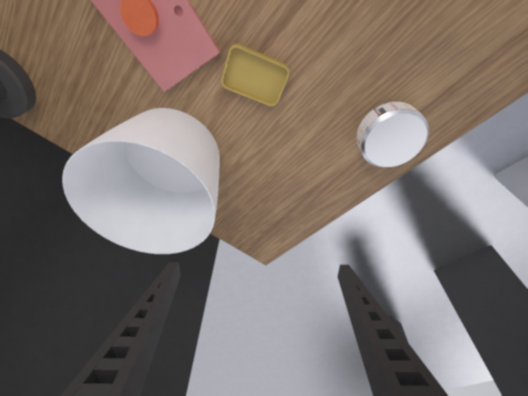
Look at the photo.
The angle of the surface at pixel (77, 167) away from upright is 5 deg.
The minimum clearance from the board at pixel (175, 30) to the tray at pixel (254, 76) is 10mm.
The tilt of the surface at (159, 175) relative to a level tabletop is 0 deg.
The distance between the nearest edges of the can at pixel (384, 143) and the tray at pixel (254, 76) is 118mm.
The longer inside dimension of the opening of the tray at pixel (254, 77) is 72mm.
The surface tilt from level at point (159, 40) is 0 deg.
